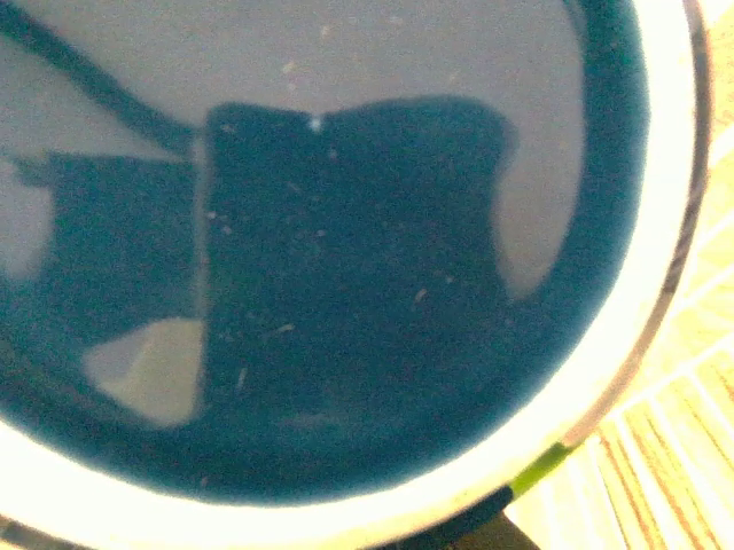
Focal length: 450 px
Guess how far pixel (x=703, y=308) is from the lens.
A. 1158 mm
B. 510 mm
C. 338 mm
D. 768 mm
C
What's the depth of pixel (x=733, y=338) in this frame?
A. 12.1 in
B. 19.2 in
A
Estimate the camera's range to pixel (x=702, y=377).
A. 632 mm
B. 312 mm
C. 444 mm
B
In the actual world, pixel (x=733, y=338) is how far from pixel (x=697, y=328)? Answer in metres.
0.029 m.
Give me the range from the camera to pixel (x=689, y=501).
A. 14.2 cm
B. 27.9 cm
B
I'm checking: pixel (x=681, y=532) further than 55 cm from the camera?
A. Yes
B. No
B
